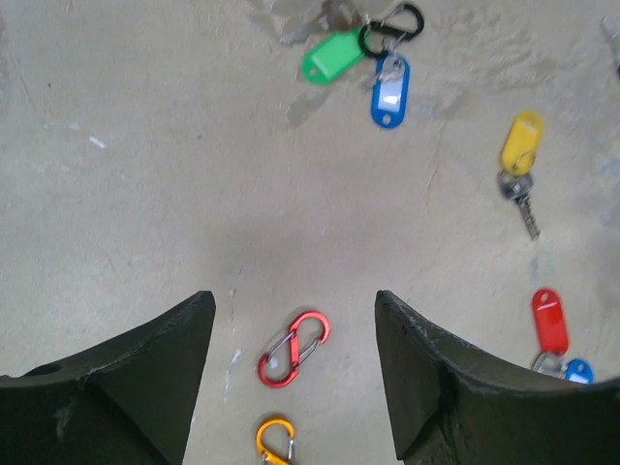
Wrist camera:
If a robot mixed up left and right and fetched what it thought was the right one of the yellow key near (x=517, y=157) and the green tag near (x=334, y=55) in this image, which would it bring, the green tag near (x=334, y=55) or the yellow key near (x=517, y=157)?
the green tag

If this photo were flipped upside down, would the blue tag near (x=388, y=108) appear above the red clip near (x=297, y=357)?
no

If tape were laid horizontally from the left edge of the picture, which would it reach using less tape, the green tag near (x=334, y=55) or the yellow key near (x=517, y=157)?
the green tag

If you scatter-plot the objects' pixel coordinates on matplotlib's default y-up axes without inverting them, which of the yellow key near (x=517, y=157) or the red clip near (x=297, y=357) is plotted higher?
the red clip

